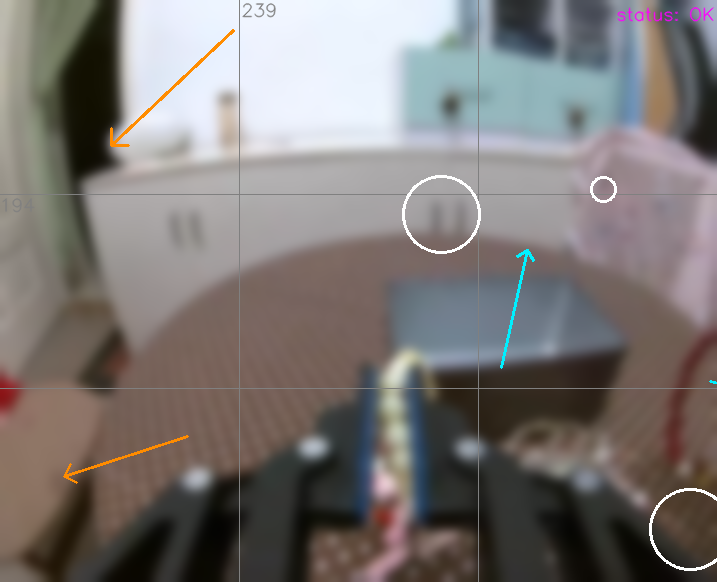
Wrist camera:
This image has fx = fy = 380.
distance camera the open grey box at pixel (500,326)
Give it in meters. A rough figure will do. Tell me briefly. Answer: Roughly 0.21 metres.
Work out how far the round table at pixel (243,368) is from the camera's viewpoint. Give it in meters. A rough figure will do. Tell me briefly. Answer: About 0.29 metres.
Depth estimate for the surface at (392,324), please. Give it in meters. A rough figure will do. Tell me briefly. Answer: About 0.22 metres.
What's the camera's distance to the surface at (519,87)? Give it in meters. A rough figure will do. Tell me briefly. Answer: Roughly 0.93 metres from the viewpoint.
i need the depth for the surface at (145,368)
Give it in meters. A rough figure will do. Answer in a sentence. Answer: Its depth is about 0.28 metres.
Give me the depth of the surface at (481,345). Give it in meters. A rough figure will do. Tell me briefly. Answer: About 0.19 metres.
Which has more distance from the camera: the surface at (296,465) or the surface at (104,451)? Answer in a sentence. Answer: It would be the surface at (104,451).
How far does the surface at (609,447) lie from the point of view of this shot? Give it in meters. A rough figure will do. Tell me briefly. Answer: 0.19 metres or so.
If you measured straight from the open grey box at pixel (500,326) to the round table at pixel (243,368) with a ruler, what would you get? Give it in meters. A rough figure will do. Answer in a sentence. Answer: That's roughly 0.19 metres.
